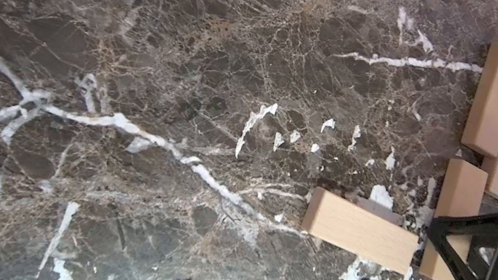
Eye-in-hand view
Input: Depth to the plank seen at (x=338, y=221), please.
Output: About 24.2cm.
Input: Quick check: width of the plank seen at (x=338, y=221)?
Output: About 2.9cm.
